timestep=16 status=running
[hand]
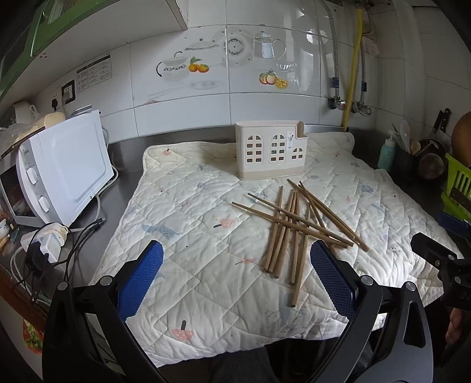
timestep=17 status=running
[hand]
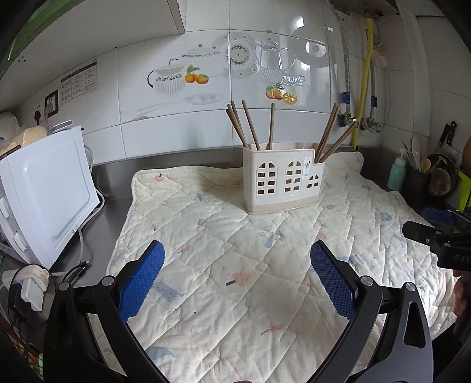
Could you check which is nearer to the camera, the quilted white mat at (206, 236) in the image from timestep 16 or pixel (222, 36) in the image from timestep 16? The quilted white mat at (206, 236) in the image from timestep 16
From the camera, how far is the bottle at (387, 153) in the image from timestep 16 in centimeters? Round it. ~50 centimeters
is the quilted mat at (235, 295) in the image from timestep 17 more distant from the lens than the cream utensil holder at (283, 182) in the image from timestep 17 No
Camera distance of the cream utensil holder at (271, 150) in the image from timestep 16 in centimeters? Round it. ~44 centimeters
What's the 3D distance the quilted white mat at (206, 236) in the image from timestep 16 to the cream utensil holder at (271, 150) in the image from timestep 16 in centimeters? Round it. ~27 centimeters
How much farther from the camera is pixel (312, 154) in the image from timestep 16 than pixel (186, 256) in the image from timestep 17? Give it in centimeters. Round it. 33 centimeters
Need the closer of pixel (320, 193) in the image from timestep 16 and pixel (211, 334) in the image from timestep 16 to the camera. Pixel (211, 334) in the image from timestep 16
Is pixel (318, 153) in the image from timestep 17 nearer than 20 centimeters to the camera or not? No
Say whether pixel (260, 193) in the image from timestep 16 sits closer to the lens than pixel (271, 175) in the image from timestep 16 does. Yes
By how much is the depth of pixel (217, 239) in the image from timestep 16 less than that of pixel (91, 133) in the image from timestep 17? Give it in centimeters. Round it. 12 centimeters
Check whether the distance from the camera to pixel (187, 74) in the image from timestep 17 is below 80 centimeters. Yes
